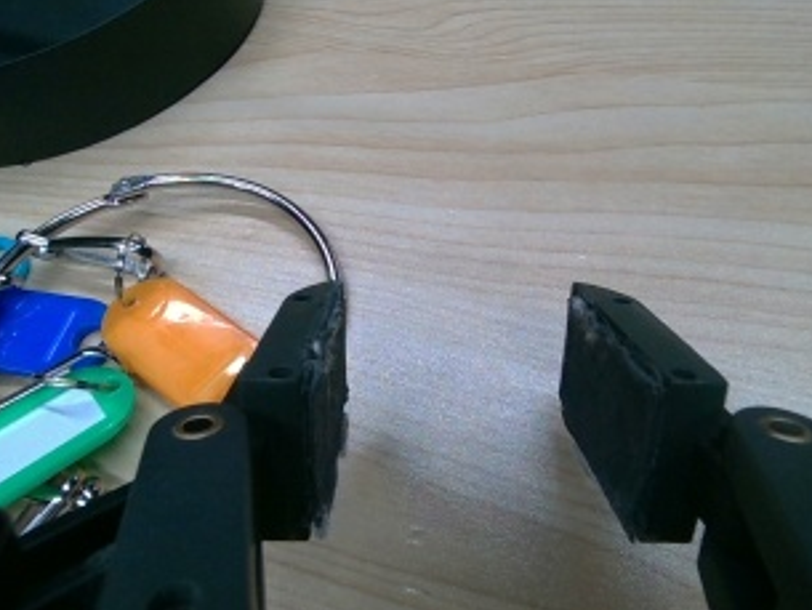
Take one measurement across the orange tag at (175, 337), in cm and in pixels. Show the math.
Real size ≈ 2.1 cm
Endpoints: (145, 380), (203, 301)
Apparent size = sqrt((203 - 145)^2 + (380 - 301)^2) = 98 px
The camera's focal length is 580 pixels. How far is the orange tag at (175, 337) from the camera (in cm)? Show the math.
Depth = focal length * real size / apparent size = 580 * 2.1 / 98 = 12.4 cm
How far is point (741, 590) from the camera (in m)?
0.06
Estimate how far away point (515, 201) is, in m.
0.15
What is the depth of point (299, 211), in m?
0.15
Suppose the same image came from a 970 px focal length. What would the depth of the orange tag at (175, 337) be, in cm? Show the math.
Depth = focal length * real size / apparent size = 970 * 2.1 / 98 = 20.8 cm
